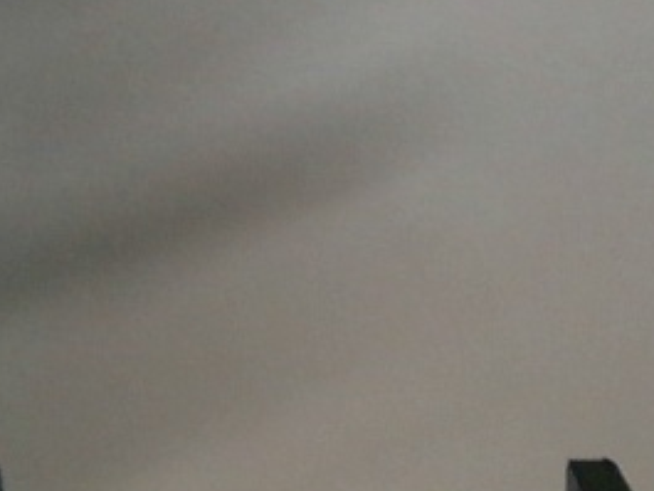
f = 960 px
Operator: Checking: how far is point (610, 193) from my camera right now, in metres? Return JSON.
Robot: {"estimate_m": 0.360}
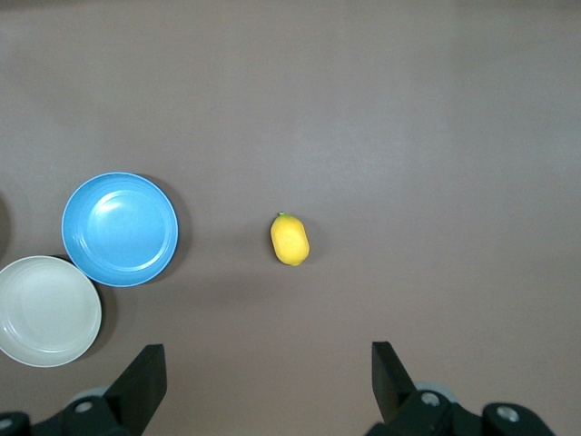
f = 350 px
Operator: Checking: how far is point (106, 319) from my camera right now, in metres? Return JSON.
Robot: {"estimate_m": 0.636}
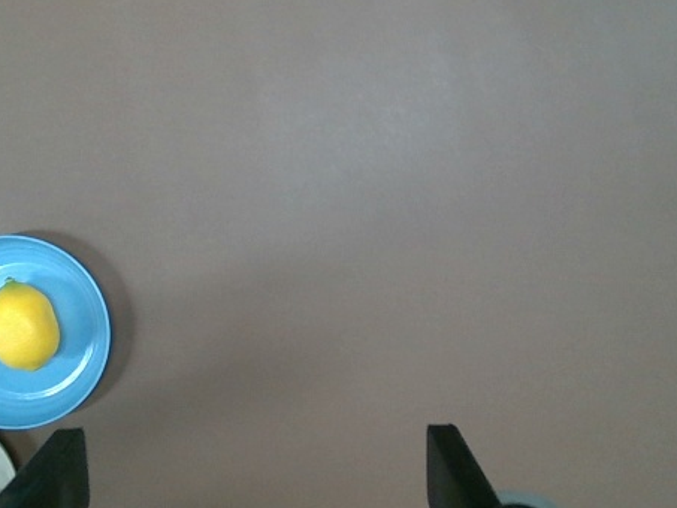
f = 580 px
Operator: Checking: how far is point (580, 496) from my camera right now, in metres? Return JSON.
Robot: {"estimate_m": 0.651}
